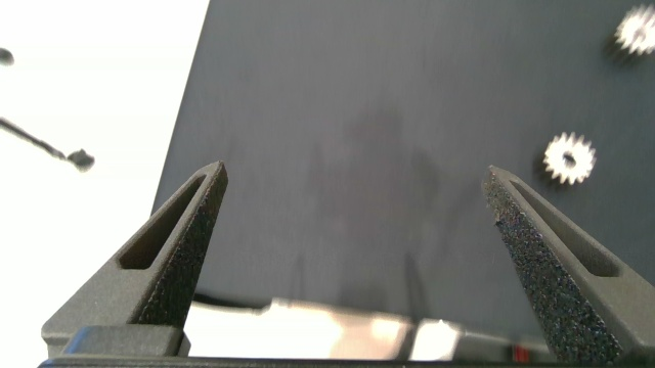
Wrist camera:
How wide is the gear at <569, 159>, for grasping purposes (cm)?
Roughly 4.4 centimetres.
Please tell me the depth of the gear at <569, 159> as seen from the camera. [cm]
Roughly 31.1 centimetres.
